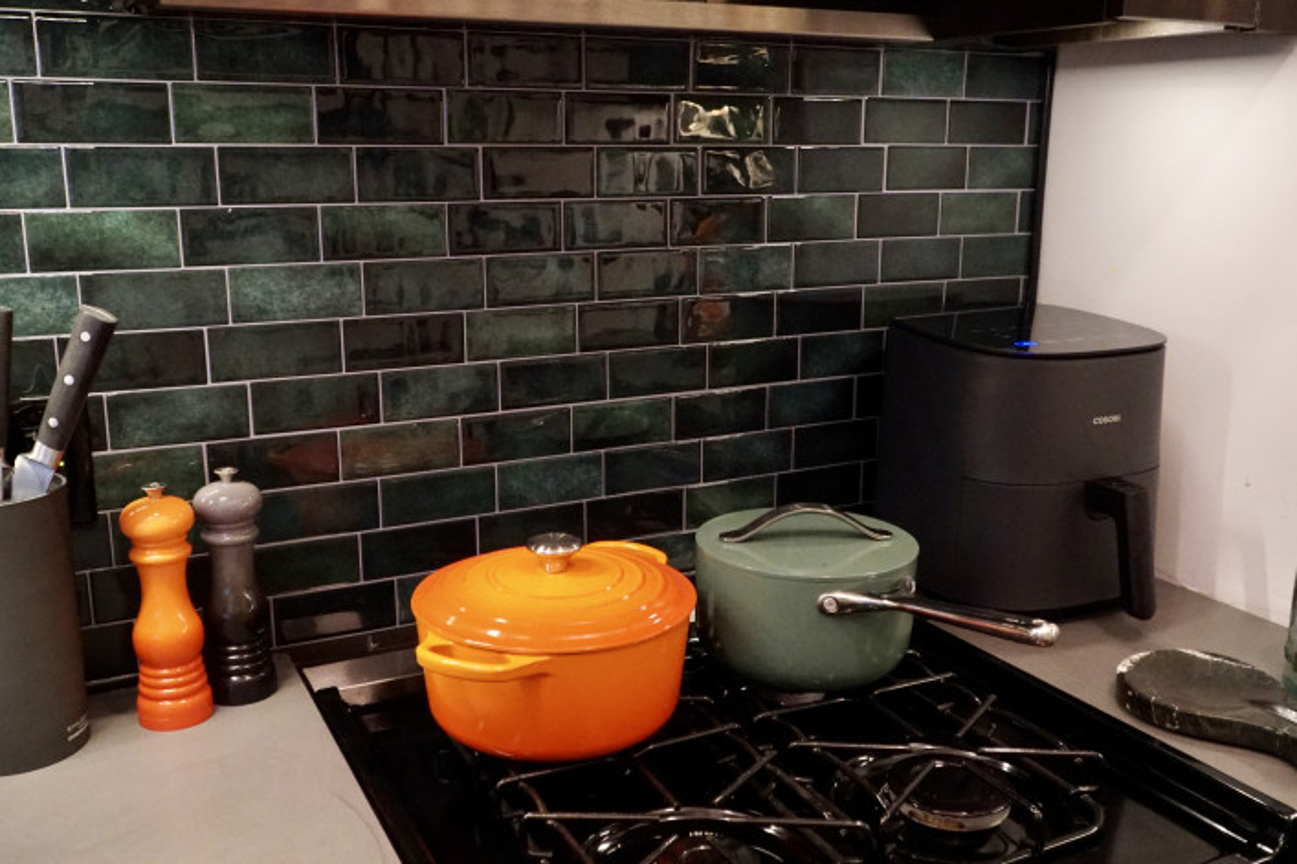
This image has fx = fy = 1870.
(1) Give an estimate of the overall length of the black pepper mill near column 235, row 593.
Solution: 0.7 ft
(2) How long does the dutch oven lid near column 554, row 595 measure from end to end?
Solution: 0.8 ft
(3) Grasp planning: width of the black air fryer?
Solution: 1.0 ft
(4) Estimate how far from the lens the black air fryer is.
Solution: 6.1 ft
